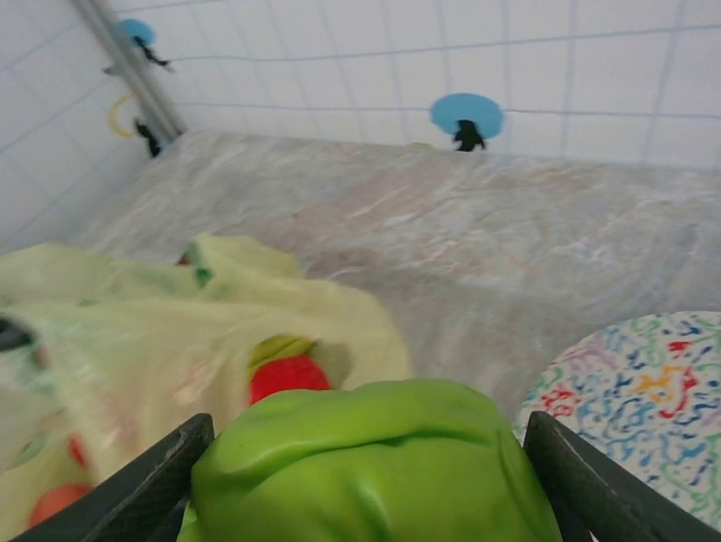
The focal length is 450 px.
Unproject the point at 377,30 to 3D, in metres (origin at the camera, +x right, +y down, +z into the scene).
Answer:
(0.019, -0.263, 0.491)

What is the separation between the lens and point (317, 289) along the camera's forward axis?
27.5 cm

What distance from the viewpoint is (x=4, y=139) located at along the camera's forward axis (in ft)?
2.090

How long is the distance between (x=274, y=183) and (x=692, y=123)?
1.501 feet

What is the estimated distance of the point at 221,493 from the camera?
6.9cm

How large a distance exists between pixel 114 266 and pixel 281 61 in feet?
1.431

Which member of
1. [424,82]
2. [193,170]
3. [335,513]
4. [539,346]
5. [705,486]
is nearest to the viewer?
[335,513]

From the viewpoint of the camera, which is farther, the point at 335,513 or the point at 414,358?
the point at 414,358

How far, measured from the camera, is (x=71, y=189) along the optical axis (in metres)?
0.722

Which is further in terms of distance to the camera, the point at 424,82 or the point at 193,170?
the point at 193,170

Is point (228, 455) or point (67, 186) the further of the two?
point (67, 186)

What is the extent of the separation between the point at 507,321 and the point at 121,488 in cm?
33.2

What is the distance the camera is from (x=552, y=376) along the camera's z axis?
0.305 metres

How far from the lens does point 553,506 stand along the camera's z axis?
3.20 inches

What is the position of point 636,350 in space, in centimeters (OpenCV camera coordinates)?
(19.0, 5.5, 30.5)

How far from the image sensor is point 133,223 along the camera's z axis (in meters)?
0.636

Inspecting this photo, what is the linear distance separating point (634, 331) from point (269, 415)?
310 millimetres

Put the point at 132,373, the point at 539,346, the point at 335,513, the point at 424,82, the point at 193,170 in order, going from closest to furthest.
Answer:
the point at 335,513
the point at 132,373
the point at 539,346
the point at 424,82
the point at 193,170

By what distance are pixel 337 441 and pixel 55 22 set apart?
0.836 meters

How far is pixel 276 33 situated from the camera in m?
0.564

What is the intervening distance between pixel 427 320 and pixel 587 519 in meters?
0.315

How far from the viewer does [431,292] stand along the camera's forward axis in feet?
1.312

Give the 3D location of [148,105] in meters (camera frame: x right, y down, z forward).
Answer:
(-0.367, -0.287, 0.777)
